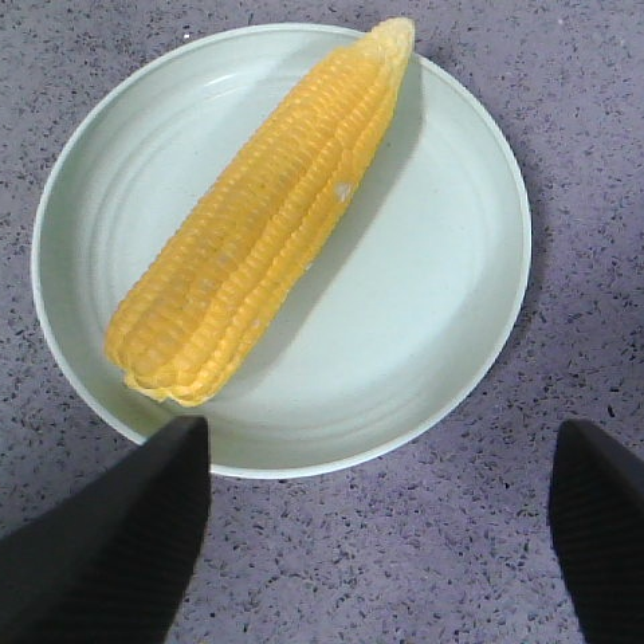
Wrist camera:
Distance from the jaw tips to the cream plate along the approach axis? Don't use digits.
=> fifteen centimetres
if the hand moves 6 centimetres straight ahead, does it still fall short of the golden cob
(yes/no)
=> yes
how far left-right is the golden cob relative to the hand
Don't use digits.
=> seven centimetres left
